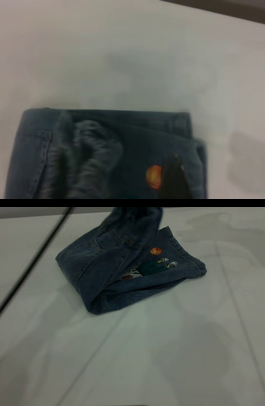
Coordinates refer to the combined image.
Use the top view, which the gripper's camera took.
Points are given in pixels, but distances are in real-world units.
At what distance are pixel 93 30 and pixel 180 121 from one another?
195 millimetres

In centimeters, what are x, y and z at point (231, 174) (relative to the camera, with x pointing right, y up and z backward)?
(11.2, -8.1, -28.1)

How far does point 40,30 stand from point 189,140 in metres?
0.312

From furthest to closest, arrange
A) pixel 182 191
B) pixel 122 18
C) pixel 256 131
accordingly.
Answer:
pixel 122 18, pixel 256 131, pixel 182 191

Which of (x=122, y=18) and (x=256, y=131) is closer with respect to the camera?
(x=256, y=131)

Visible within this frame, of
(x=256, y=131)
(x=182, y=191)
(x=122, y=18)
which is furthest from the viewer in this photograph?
(x=122, y=18)

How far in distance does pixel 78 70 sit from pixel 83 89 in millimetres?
33

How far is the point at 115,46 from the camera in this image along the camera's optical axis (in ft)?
1.199

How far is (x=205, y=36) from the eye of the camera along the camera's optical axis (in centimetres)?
31.2

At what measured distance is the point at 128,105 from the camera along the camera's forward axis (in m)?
0.339

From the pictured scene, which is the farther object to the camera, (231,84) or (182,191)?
(231,84)

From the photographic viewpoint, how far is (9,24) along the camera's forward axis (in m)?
0.470

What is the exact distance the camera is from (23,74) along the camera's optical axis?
433mm

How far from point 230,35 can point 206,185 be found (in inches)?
6.96

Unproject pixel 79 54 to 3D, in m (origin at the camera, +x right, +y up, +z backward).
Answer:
(-0.078, 0.072, -0.390)

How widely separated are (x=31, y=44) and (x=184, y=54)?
26.9cm

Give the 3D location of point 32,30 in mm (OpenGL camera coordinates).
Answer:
(-169, 125, -443)

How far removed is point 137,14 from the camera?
1.174ft

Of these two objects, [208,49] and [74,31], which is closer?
[208,49]

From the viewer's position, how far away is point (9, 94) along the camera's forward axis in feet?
1.432

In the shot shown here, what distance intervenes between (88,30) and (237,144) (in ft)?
0.872

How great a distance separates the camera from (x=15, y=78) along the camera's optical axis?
439mm

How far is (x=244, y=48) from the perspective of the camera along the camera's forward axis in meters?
0.291
